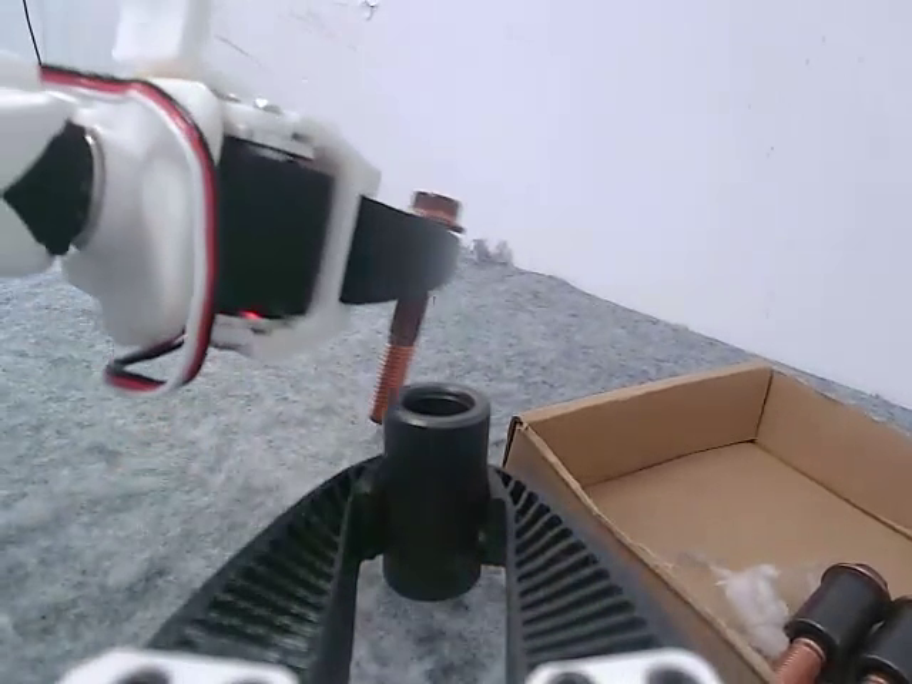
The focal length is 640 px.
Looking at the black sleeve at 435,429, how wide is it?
Roughly 2.0 centimetres
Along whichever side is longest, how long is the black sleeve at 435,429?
Roughly 4.0 centimetres
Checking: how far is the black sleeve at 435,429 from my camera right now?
Roughly 10.8 centimetres
